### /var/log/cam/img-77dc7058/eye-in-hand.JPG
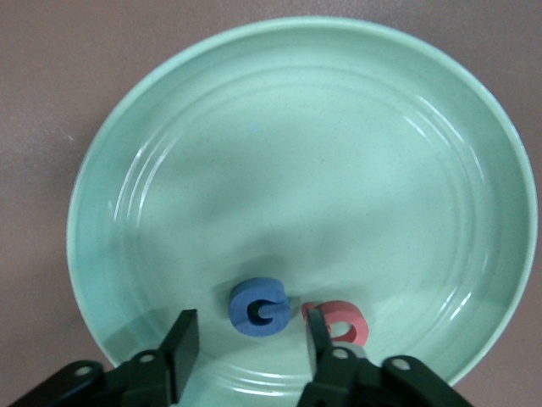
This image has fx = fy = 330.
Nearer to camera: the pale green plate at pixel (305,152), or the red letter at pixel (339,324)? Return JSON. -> {"estimate": "pale green plate"}
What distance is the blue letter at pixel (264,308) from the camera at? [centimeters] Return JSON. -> {"estimate_cm": 16.4}
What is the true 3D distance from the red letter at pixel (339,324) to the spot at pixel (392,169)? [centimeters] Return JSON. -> {"estimate_cm": 8.5}
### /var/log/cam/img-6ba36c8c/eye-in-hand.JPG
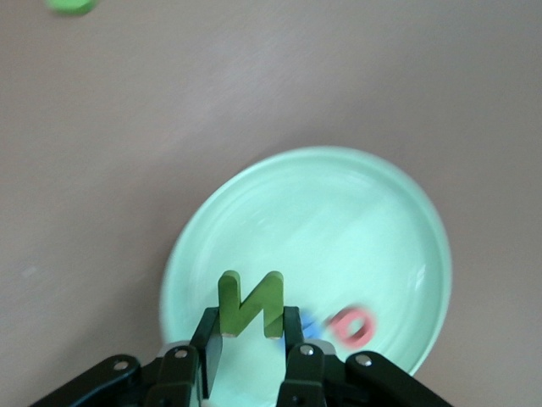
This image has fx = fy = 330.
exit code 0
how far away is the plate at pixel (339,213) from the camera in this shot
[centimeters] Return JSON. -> {"estimate_cm": 23.4}
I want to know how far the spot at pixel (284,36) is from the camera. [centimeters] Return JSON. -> {"estimate_cm": 21.5}
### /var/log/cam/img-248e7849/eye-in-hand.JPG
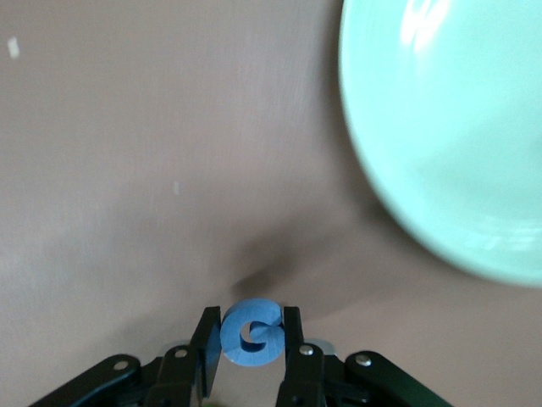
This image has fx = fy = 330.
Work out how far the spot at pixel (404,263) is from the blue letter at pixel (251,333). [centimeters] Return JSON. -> {"estimate_cm": 8.5}
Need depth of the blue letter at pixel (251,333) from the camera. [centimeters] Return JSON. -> {"estimate_cm": 14.3}
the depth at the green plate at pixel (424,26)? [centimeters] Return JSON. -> {"estimate_cm": 14.8}
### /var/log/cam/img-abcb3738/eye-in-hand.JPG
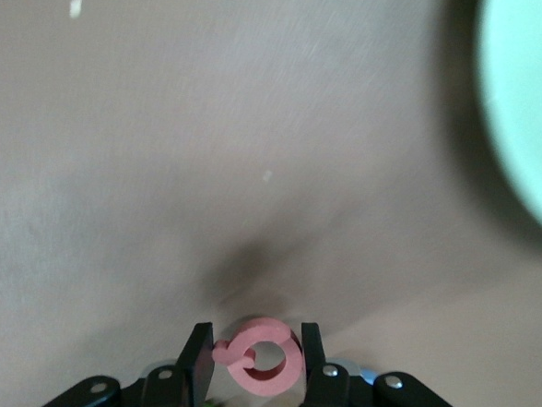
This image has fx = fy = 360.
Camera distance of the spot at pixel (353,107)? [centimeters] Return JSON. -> {"estimate_cm": 15.0}
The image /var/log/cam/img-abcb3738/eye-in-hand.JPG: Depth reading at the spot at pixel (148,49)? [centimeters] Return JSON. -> {"estimate_cm": 14.3}
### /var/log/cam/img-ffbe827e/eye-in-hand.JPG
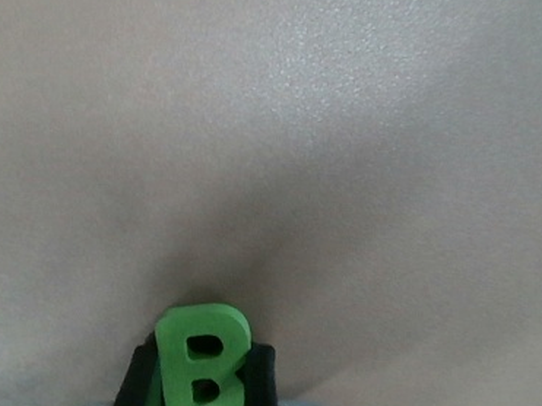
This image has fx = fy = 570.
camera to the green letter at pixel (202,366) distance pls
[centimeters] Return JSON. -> {"estimate_cm": 15.0}
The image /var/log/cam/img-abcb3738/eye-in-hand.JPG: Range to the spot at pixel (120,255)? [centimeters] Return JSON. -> {"estimate_cm": 15.8}
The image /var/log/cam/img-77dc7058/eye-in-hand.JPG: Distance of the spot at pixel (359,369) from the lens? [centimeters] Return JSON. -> {"estimate_cm": 10.9}
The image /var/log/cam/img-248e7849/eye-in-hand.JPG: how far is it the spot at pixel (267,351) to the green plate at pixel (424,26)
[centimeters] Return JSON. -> {"estimate_cm": 16.1}
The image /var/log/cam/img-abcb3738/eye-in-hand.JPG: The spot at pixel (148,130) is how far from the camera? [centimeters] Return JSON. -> {"estimate_cm": 14.9}
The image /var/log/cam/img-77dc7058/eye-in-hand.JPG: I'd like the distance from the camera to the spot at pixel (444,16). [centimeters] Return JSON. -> {"estimate_cm": 13.3}
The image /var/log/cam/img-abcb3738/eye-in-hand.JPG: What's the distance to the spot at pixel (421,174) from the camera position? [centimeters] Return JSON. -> {"estimate_cm": 15.6}
